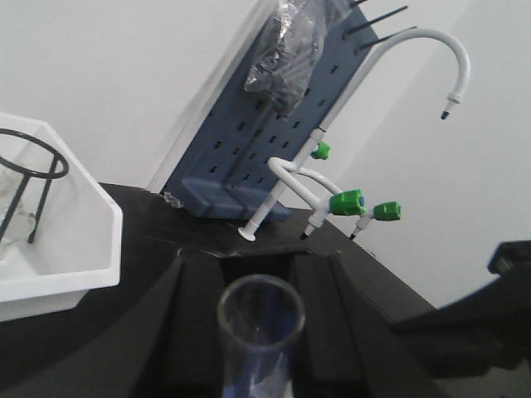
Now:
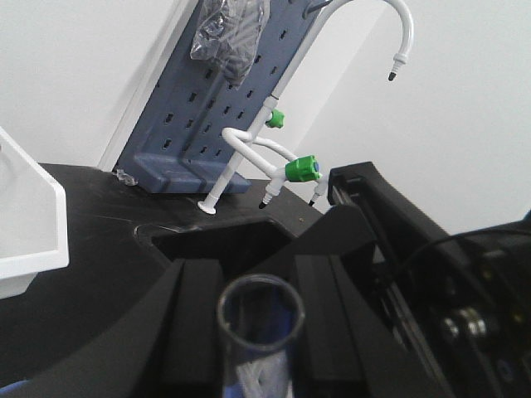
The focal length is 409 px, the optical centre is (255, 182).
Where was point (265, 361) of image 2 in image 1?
moved
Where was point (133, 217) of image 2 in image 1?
[177, 239]
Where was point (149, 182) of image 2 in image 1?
[194, 206]
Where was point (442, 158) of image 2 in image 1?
[493, 201]
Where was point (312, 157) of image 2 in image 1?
[358, 192]
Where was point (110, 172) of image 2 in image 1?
[158, 194]
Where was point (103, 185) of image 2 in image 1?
[150, 206]
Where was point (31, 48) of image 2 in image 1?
[99, 75]
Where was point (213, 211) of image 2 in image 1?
[253, 238]
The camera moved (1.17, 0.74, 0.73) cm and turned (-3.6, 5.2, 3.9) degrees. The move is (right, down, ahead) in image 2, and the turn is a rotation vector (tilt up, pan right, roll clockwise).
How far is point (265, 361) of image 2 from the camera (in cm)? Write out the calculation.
In image 1: it moved, so can't triangulate
Estimated depth ≈ 8.6 cm
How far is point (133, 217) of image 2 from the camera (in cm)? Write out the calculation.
In image 1: (177, 239)
Lens distortion: small
Corrected for the turn = (177, 239) rotated by (3.6, -5.2, -3.9) degrees = (142, 220)
Parallax in x = 142 − 133 = 9 px, too small to triangulate
Estimated depth ≈ 70.1 cm
